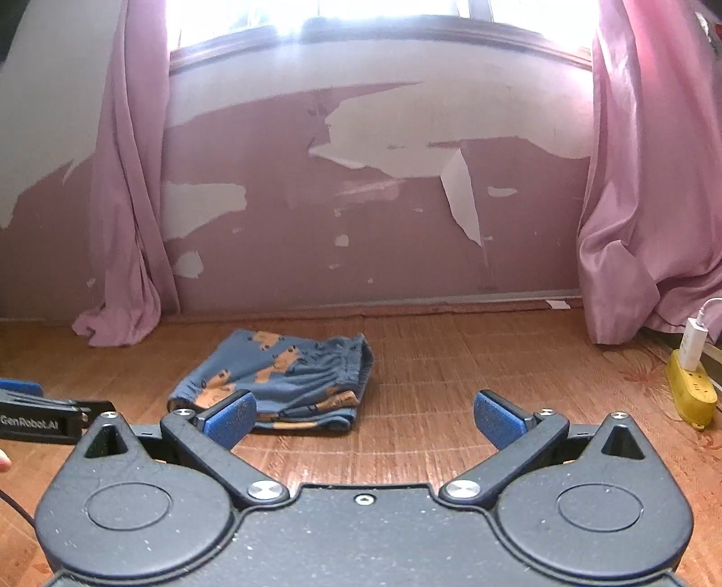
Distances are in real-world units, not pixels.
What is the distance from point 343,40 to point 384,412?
71.6 centimetres

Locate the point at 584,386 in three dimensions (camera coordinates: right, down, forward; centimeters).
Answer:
(31.1, 10.2, 39.2)

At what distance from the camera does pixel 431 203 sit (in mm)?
654

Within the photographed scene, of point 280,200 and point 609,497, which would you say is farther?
point 280,200

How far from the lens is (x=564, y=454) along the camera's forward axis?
7.9 cm

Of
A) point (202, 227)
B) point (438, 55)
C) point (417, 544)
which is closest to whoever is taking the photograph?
point (417, 544)

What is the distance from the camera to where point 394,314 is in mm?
646

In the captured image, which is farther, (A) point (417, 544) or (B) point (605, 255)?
(B) point (605, 255)

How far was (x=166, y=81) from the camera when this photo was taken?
0.542 meters

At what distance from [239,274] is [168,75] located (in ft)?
1.761

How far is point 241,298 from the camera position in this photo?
0.739 metres

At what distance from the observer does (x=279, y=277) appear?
720 millimetres

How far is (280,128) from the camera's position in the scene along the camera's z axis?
0.613m

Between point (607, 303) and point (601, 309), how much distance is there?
0.048 ft

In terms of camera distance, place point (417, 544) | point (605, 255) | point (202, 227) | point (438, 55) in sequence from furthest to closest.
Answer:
1. point (202, 227)
2. point (438, 55)
3. point (605, 255)
4. point (417, 544)

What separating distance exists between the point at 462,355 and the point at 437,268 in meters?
0.258

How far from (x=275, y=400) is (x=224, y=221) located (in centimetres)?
48.3

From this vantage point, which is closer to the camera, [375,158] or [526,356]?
[526,356]

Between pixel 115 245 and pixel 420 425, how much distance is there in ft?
2.425

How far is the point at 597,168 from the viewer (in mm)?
516

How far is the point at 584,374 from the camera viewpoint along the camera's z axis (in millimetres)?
419

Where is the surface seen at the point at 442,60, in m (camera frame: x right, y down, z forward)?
(0.168, -0.533, 0.546)

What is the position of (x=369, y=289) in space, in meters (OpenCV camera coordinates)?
(0.015, -0.054, 0.722)
